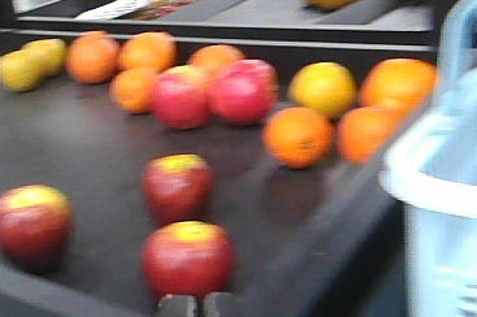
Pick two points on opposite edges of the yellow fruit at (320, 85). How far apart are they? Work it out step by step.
Real size: about 8.6 cm
Opposite edges: (297, 74), (352, 100)
Size in the image = sqrt((352 - 297)^2 + (100 - 74)^2) = 61 px
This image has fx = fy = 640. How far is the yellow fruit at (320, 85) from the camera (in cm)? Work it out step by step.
Depth = focal length * real size / size in the image = 640 * 8.6 / 61 = 90.2 cm
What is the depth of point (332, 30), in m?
1.15
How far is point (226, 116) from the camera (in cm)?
92.8
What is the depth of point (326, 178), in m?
0.77
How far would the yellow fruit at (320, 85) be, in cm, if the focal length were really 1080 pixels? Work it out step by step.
Depth = focal length * real size / size in the image = 1080 * 8.6 / 61 = 152.3 cm
